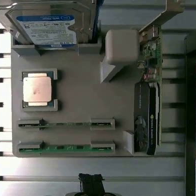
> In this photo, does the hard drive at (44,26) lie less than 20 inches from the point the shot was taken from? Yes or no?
Yes.
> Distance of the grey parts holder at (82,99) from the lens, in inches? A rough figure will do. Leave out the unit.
12
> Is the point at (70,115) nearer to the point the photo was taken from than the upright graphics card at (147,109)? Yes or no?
No.
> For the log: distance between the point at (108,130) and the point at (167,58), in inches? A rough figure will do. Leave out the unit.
6
